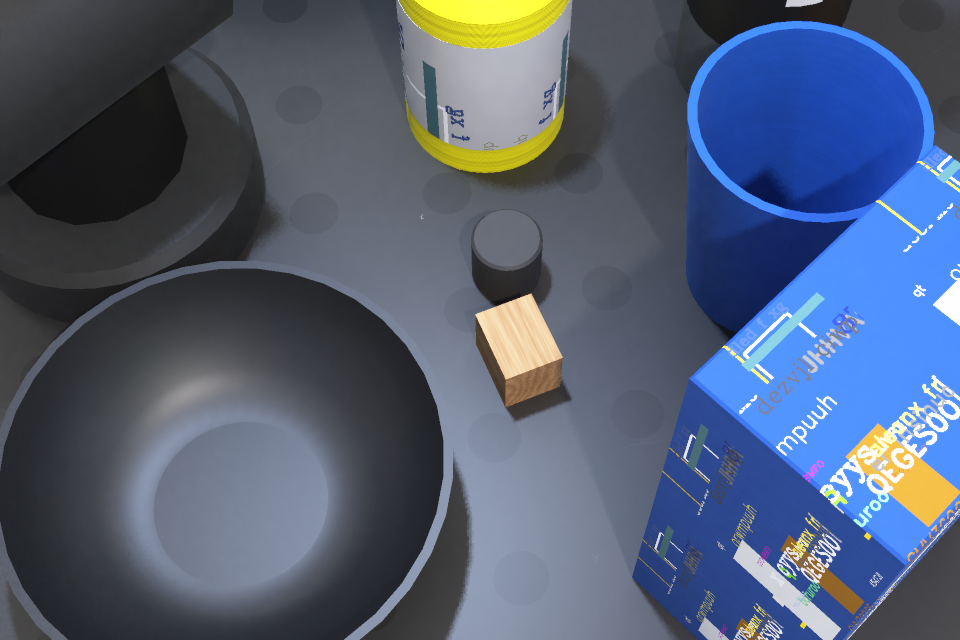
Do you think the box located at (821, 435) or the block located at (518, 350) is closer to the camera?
box
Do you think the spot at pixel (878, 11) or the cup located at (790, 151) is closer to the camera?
cup located at (790, 151)
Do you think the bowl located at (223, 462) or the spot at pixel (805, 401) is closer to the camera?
spot at pixel (805, 401)
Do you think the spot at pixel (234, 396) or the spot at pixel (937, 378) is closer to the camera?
spot at pixel (937, 378)
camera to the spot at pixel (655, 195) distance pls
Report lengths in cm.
52.9
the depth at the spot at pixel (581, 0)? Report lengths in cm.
57.2
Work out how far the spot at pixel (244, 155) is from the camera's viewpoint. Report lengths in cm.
49.9
